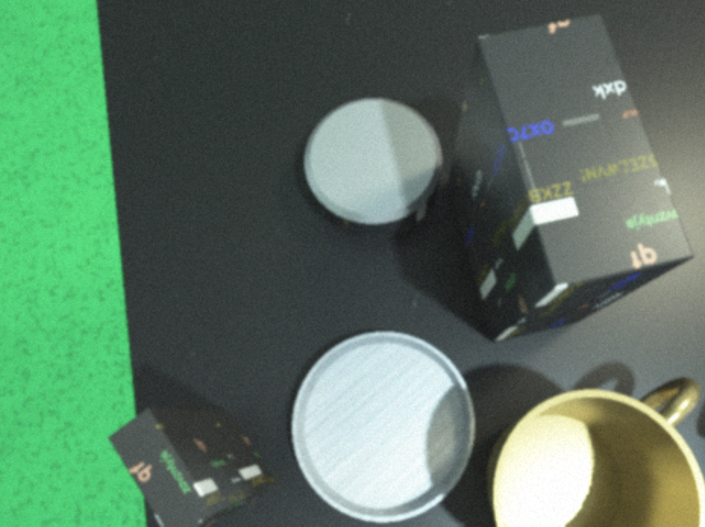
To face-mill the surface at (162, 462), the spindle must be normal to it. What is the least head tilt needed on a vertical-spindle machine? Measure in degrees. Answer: 0°
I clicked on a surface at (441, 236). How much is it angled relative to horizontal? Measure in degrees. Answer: 0°
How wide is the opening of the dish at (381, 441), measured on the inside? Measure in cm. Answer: 9.9cm
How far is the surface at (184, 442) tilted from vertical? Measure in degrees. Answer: 0°
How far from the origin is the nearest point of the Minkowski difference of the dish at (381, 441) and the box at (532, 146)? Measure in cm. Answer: 3.0cm
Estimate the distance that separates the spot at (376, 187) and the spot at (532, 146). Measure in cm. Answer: 13.8cm
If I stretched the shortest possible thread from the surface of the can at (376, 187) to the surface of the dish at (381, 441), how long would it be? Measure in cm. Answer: 6.3cm
